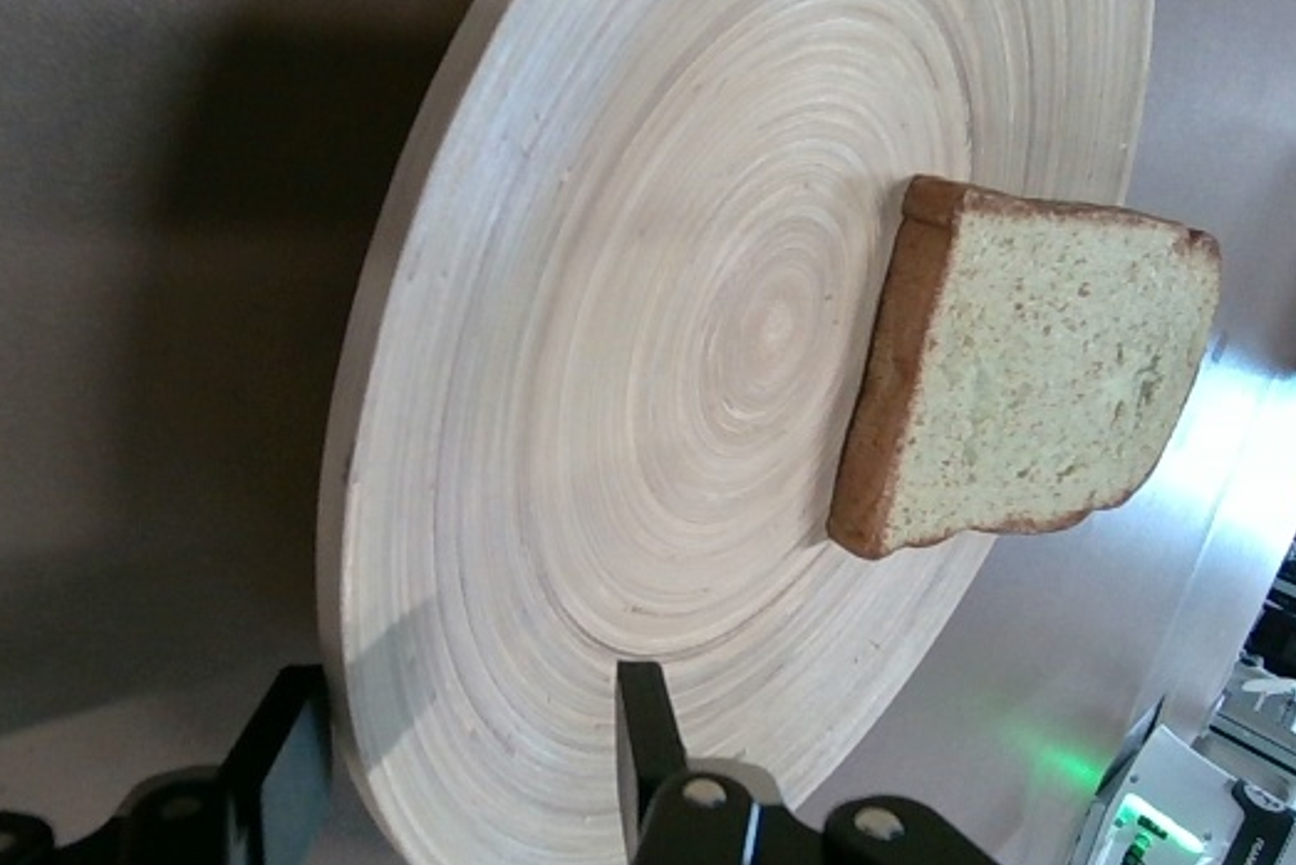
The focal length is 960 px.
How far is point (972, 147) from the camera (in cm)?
28.0
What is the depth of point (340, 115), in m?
0.163
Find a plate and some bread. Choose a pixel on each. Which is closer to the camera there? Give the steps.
Plate: at (675, 368), depth: about 22.3 cm
Bread: at (1029, 397), depth: about 29.9 cm
Depths: 22.3 < 29.9
Answer: plate
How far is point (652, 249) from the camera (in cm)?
20.2
